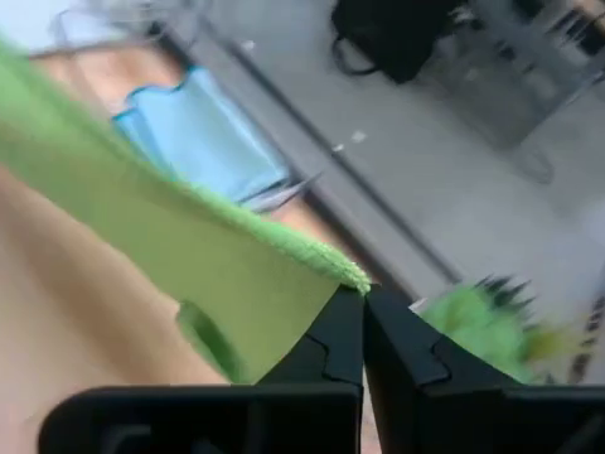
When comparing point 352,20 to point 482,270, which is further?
point 352,20

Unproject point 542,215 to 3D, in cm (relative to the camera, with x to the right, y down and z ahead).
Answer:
(143.2, -7.1, 233.0)

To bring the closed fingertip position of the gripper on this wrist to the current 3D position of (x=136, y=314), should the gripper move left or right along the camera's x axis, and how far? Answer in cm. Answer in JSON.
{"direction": "left", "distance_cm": 16.5}

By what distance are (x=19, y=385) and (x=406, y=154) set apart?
203.5 cm

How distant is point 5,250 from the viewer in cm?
36.4

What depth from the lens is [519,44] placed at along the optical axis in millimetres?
2276

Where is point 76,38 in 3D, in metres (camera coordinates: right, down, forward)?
(-0.276, -0.231, 0.519)

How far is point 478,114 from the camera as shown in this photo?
267.5cm

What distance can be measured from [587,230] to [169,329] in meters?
2.821

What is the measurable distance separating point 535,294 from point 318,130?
4.403ft

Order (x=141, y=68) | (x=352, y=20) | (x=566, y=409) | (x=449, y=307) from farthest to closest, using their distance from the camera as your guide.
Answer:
(x=352, y=20), (x=141, y=68), (x=449, y=307), (x=566, y=409)

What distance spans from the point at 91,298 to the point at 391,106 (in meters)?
2.198

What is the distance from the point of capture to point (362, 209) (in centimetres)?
181.0

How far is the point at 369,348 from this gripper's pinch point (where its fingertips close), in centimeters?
2.3

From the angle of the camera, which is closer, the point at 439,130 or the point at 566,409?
the point at 566,409

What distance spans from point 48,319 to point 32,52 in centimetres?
32.2

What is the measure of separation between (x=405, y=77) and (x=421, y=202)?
85.4cm

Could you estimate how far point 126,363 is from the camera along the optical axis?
35.0 centimetres

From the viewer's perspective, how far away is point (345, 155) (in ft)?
6.404

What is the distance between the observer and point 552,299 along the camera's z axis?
6.483 feet

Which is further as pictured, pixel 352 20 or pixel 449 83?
pixel 449 83

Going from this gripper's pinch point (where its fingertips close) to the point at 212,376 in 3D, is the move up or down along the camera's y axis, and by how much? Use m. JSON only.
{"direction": "down", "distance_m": 0.113}

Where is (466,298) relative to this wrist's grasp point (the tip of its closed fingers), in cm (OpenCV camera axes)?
(12.1, 4.1, 22.9)

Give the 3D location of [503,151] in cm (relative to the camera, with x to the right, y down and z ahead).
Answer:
(129.4, -48.2, 253.7)

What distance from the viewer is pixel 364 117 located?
2.160 meters

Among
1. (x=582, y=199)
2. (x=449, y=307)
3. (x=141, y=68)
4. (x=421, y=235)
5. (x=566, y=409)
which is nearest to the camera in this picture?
(x=566, y=409)

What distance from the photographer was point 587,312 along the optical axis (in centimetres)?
202.7
